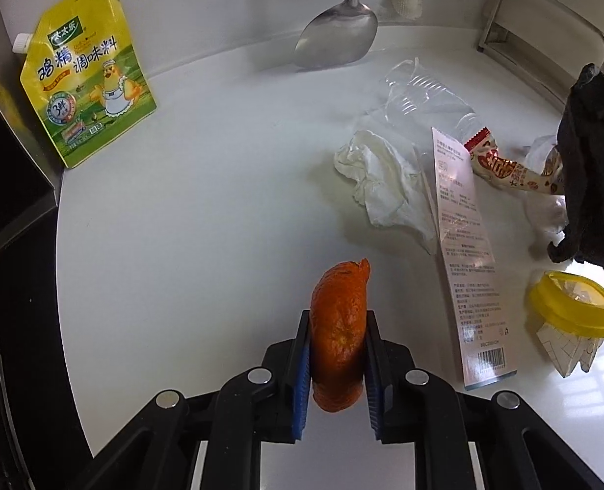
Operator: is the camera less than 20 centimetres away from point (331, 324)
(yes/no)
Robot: yes
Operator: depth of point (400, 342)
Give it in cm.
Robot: 17.1 centimetres
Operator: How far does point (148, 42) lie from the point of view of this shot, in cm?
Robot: 23.2 centimetres
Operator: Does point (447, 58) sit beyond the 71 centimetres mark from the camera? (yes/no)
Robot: no
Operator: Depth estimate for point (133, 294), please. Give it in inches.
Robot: 7.5 inches
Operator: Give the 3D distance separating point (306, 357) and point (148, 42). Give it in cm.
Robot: 32.9 centimetres
